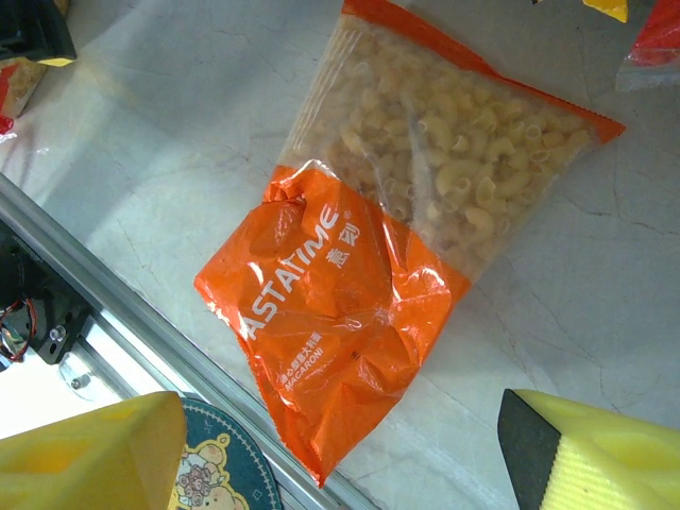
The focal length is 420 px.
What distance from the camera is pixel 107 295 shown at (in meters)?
0.375

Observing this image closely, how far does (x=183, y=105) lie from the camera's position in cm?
35.3

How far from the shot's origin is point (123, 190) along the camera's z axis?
37.3cm

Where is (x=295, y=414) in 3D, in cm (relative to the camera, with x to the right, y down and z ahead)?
(-2.5, 10.2, 26.8)

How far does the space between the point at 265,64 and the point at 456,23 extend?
145 millimetres

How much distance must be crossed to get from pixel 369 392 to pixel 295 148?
0.154 meters

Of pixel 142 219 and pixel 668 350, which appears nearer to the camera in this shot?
pixel 668 350

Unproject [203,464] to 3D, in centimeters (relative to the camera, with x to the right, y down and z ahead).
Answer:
(-10.3, 16.3, 32.5)

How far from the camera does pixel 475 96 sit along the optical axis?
0.228 m

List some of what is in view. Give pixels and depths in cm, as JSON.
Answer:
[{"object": "orange crinkly macaroni bag", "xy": [351, 308], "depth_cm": 26.1}]

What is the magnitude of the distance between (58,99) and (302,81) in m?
0.266

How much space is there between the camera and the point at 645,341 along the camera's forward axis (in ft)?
0.765

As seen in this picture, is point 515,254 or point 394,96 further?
point 515,254

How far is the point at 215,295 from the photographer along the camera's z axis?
0.309 m

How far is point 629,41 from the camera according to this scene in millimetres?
242

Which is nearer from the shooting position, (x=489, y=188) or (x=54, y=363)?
(x=489, y=188)

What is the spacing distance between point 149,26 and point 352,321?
1.060 ft

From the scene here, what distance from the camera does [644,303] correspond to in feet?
0.767
